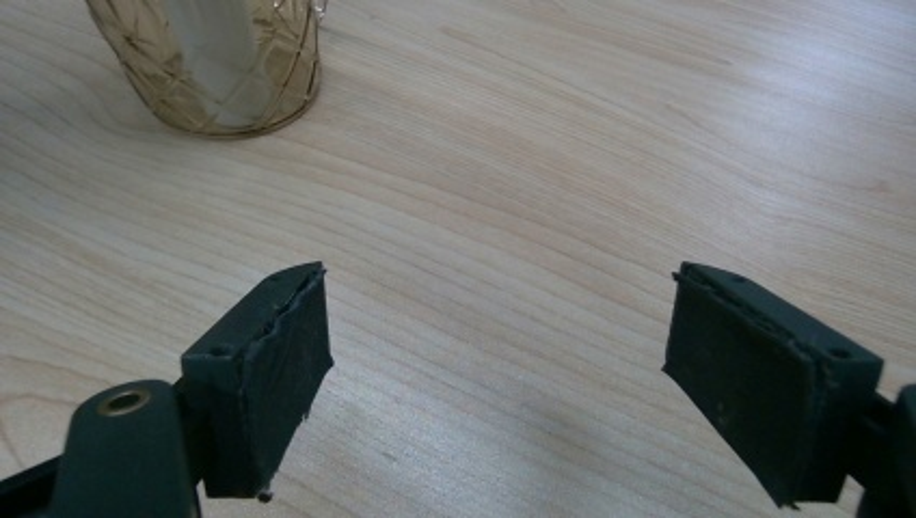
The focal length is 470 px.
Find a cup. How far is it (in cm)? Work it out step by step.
Location: (217, 57)
Edge pixels: (122, 67), (318, 67)
Apparent size = 318 - 122 = 196 px
Physical size ~ 6.9 cm
Distance = focal length * physical size / apparent size = 470 * 6.9 / 196 = 16.5 cm
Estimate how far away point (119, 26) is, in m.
0.155
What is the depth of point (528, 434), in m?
0.128
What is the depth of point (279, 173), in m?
0.173
